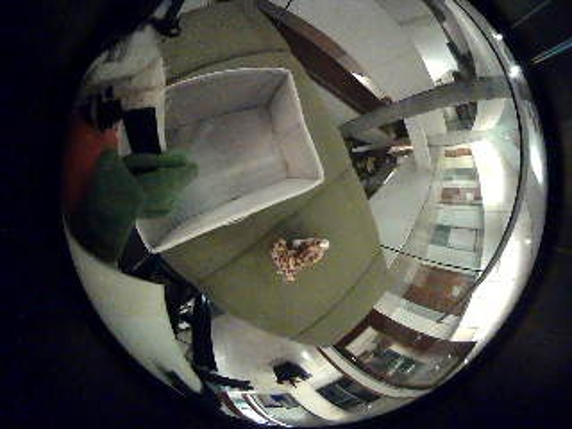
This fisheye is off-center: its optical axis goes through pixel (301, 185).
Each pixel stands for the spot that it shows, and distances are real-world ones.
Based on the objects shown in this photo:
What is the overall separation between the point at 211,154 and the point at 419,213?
366.0cm

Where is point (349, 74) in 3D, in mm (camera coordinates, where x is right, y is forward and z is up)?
(2072, 4475, 4543)

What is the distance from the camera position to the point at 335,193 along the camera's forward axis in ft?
1.660

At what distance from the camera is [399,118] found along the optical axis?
3496 mm

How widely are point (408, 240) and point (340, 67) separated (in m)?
6.280

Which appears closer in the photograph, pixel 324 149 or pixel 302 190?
pixel 302 190

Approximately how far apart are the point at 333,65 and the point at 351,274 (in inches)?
243.21

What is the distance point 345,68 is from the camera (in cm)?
421.9

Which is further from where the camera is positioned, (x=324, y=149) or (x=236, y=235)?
(x=324, y=149)

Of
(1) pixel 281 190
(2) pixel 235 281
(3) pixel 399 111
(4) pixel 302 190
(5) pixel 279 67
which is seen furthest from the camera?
(3) pixel 399 111

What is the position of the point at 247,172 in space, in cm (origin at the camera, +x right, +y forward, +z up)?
(-13.9, 33.4, 2.2)

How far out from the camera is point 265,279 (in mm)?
369

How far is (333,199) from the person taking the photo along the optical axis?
50.1 cm

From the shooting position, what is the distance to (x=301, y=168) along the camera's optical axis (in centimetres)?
30.8

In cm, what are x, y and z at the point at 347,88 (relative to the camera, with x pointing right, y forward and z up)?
(181.5, 433.1, 357.7)

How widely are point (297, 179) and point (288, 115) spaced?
0.149 metres

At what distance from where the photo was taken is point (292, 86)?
0.220 metres

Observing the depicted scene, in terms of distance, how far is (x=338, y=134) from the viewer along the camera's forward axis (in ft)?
1.722

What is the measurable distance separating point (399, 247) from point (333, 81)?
526.1 centimetres

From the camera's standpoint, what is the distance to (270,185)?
0.353 metres

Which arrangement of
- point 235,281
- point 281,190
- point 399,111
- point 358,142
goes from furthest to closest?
1. point 358,142
2. point 399,111
3. point 235,281
4. point 281,190

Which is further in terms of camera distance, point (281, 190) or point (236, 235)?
point (236, 235)

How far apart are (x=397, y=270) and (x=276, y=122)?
2.583 metres
